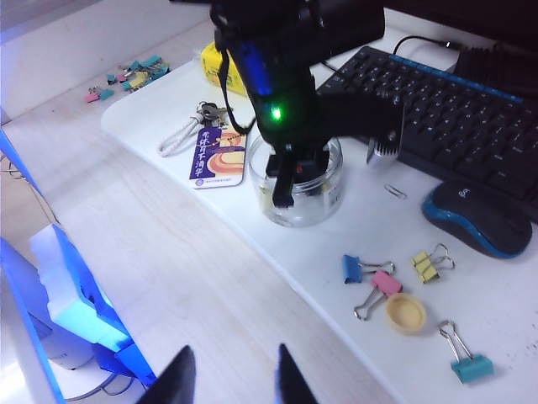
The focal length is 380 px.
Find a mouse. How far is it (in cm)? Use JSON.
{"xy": [479, 216], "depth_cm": 35.0}
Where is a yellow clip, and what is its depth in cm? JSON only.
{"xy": [426, 268], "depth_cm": 35.1}
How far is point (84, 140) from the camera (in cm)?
66.7
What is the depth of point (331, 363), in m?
0.375
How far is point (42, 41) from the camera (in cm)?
70.9
